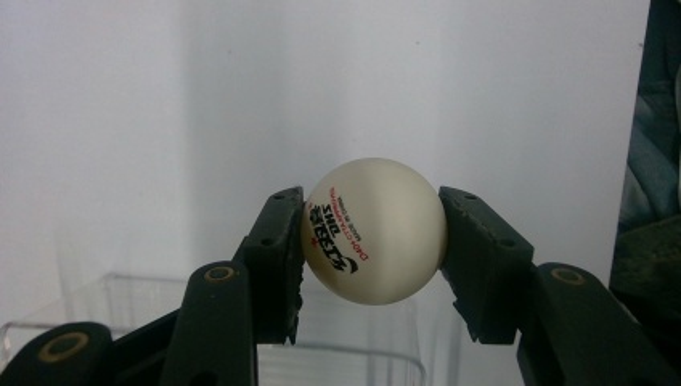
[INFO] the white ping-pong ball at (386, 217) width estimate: 34mm
